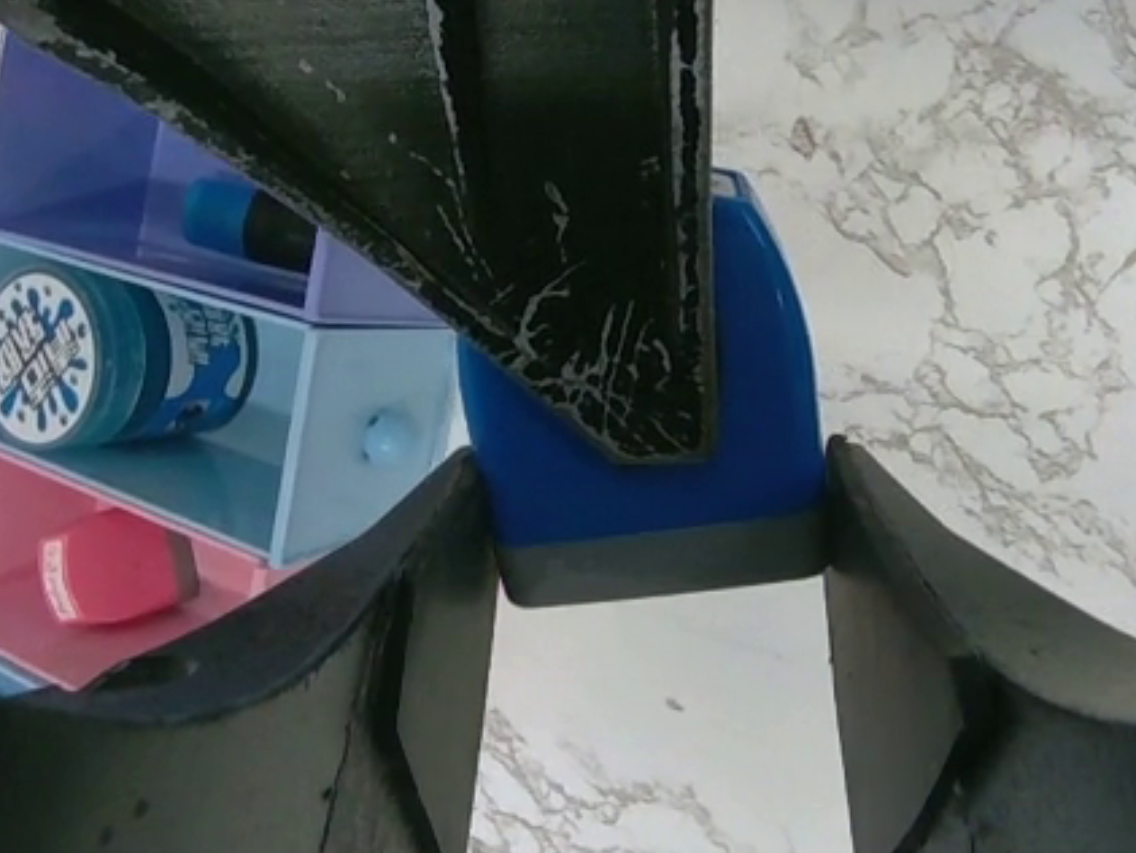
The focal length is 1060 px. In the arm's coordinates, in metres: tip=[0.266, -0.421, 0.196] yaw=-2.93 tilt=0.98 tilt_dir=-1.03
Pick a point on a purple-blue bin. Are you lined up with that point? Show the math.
Purple-blue bin: at (82, 176)
Spot straight below the gripper: (665, 467)
Gap right in the image ≈ -0.316 m
Gap up in the image ≈ 0.087 m
Image right, in the arm's axes = (cos(yaw), sin(yaw)) = (cos(-2.93), sin(-2.93)) = (-0.978, -0.210)
Image up, in the arm's axes = (-sin(yaw), cos(yaw)) = (0.210, -0.978)
Move = gap right * image right + gap up * image up = -0.316 * (-0.978, -0.210) + 0.087 * (0.210, -0.978) = (0.327, -0.019) m
Target = tip + move = (0.266, -0.421) + (0.327, -0.019) = (0.593, -0.440) m
Distance to move = sqrt(0.327^2 + (-0.019)^2) = 0.328 m
Lined up (within 0.02 m)? 0.328 >= 0.02, so no
